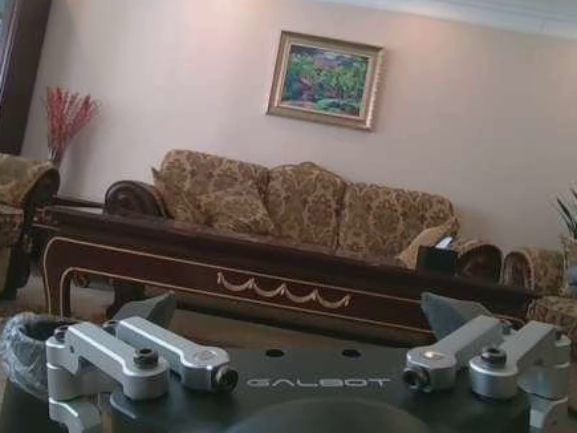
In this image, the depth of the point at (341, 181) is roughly 3.7m.
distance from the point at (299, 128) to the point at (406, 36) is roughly 1.1m
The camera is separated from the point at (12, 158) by 2.4m.
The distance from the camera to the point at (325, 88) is 3.9m.
